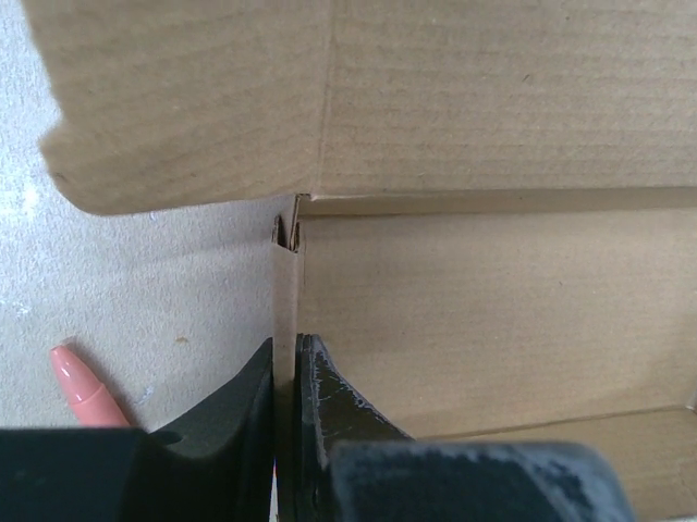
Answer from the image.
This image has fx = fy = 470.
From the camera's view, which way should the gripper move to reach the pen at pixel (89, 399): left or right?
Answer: left
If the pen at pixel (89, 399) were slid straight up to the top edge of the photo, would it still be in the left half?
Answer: yes
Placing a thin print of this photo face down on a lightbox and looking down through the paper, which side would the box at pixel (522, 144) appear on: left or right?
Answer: left
